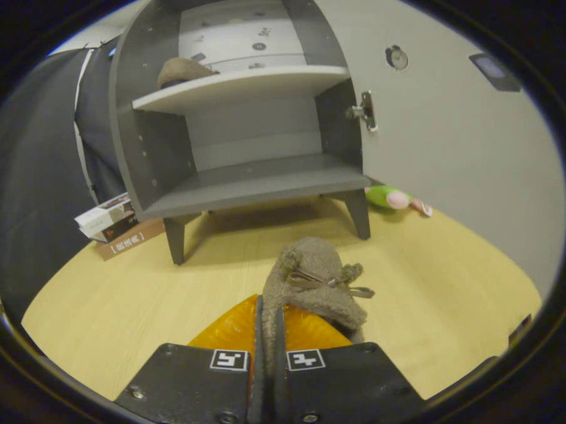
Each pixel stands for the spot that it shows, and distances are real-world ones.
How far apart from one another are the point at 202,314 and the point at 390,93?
1.182 ft

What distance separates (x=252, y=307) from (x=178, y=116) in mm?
443

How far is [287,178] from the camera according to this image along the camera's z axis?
28.9cm

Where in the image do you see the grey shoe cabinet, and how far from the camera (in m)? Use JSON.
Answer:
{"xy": [154, 152], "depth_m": 0.280}

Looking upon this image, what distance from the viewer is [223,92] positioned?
270 millimetres

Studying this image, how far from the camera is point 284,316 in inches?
4.30

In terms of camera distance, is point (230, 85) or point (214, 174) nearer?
point (230, 85)

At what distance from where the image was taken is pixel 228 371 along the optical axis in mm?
50

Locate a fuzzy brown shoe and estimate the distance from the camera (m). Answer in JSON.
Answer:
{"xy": [317, 276], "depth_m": 0.142}

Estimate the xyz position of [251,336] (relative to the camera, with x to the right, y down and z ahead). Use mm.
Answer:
(-15, 73, 86)

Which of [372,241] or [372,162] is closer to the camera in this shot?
[372,162]

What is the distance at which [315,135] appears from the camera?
0.465m

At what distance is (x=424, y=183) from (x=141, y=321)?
378 millimetres

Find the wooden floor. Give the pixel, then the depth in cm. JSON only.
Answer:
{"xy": [123, 301], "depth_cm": 22.4}

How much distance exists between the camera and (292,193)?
0.815 ft

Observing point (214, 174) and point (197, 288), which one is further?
point (214, 174)

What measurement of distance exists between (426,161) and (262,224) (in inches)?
13.45

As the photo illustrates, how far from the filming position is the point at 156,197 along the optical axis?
10.90 inches

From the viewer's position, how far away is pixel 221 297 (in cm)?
23.8

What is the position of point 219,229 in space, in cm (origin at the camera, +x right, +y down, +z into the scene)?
(-13.6, 4.3, 42.3)
